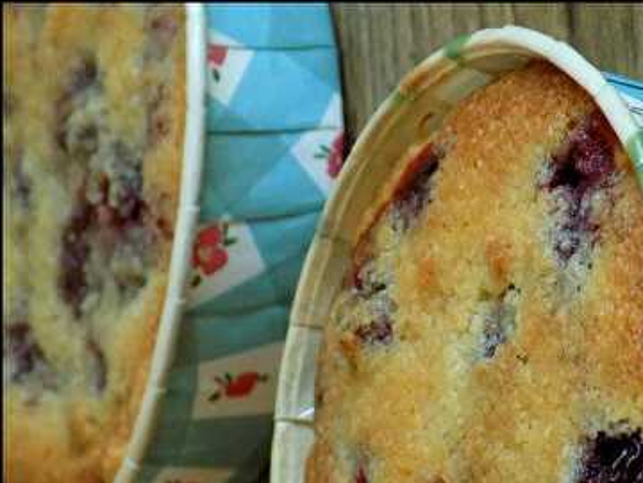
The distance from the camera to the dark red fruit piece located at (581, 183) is 29.6 cm.
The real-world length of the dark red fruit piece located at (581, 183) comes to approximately 2.0 cm.
